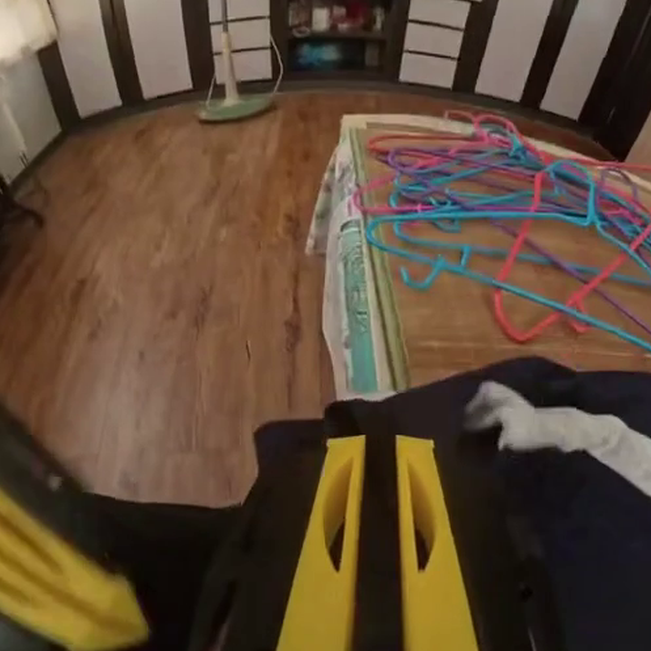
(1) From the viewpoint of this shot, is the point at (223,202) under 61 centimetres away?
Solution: No.
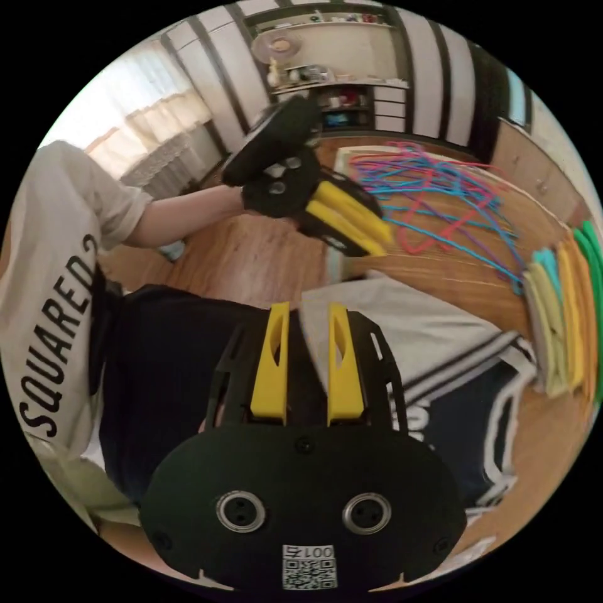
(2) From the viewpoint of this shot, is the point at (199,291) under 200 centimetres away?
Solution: Yes.
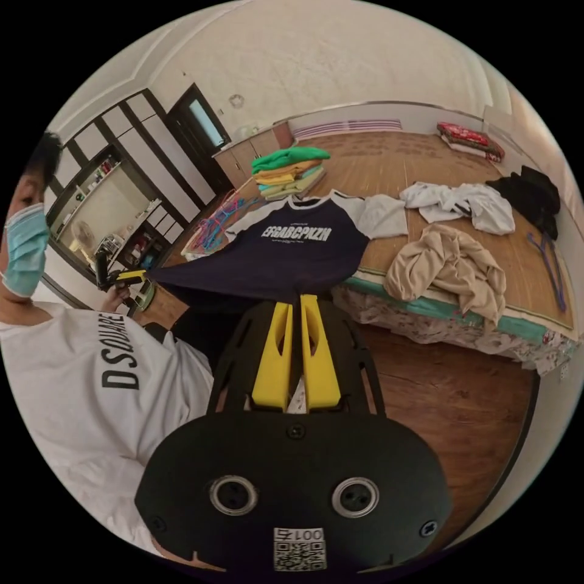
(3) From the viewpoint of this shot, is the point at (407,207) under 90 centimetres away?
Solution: Yes.
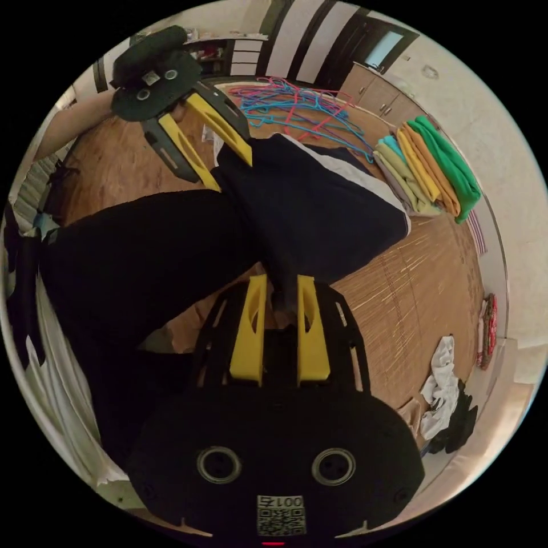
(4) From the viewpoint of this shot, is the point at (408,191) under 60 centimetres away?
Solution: Yes.
